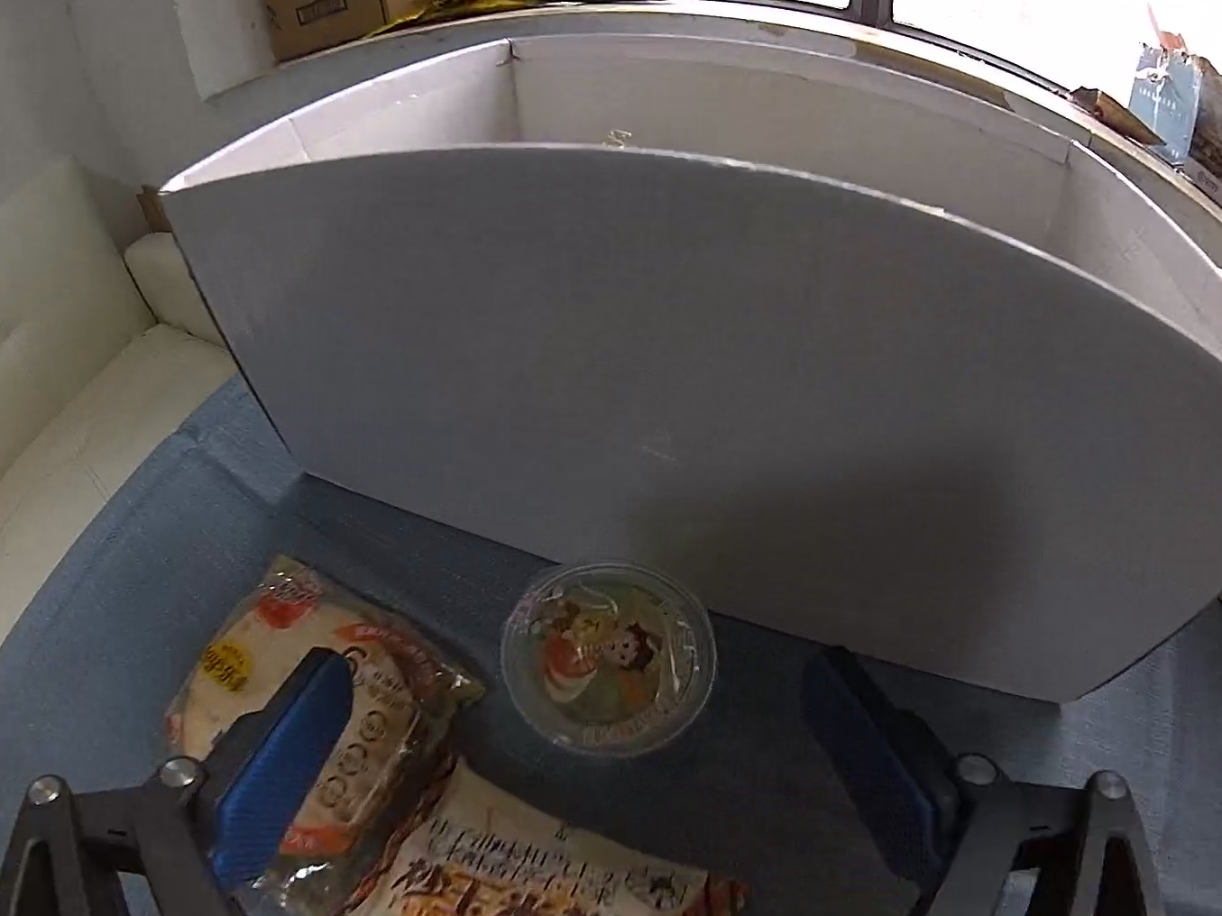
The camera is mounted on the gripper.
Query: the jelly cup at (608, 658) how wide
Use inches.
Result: 1.9 inches, roughly.
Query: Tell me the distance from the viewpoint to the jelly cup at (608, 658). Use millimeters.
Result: Around 116 millimeters.
